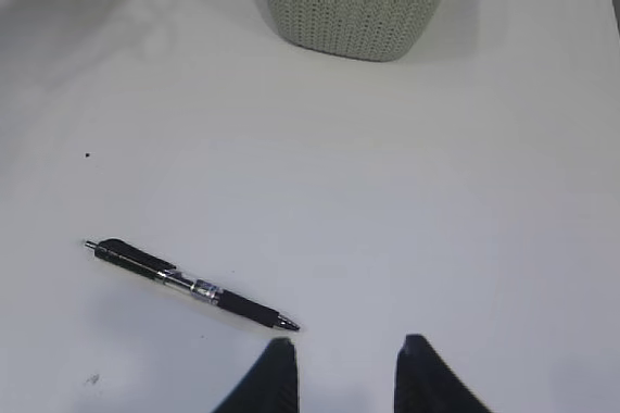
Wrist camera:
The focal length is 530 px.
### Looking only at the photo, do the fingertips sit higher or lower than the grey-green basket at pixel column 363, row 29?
lower

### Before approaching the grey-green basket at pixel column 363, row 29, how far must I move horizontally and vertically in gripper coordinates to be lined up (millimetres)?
right by 22 mm; up by 50 mm

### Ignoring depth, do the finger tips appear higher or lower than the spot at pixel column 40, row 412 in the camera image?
higher

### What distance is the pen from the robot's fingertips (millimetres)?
~263 mm

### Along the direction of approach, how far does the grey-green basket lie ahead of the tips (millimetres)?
~355 mm

